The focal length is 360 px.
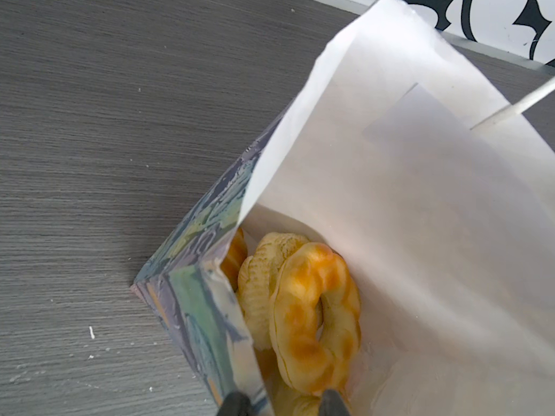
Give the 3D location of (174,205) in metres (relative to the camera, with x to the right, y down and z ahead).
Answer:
(-0.097, -0.002, 0.335)

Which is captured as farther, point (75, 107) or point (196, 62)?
point (196, 62)

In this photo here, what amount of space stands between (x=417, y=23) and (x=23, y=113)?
318mm

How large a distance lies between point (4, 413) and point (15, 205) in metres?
0.146

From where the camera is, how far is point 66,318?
0.927 ft

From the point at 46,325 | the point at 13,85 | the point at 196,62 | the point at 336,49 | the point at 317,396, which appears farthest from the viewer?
the point at 196,62

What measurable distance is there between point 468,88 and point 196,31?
1.064ft

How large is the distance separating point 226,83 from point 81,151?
159 mm

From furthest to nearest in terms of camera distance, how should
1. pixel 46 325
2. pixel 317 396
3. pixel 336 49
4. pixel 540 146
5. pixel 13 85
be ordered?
pixel 13 85 > pixel 46 325 > pixel 317 396 > pixel 540 146 > pixel 336 49

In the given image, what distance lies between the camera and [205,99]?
37.1 cm

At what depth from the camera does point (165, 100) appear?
0.352 m

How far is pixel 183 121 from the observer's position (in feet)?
1.166

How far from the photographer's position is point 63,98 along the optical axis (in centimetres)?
31.3

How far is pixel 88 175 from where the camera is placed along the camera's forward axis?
31.0 centimetres

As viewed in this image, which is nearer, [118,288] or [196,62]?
[118,288]

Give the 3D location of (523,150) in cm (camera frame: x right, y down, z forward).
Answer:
(9.3, -2.0, 13.7)

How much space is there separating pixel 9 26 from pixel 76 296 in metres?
0.226

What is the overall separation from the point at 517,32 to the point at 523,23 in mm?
18

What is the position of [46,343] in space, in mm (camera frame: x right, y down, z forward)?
(-181, 100, 274)

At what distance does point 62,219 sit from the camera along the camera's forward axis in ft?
0.968

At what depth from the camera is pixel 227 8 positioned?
0.405 meters

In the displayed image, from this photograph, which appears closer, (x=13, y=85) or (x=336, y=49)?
(x=336, y=49)

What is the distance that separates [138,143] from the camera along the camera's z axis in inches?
13.08
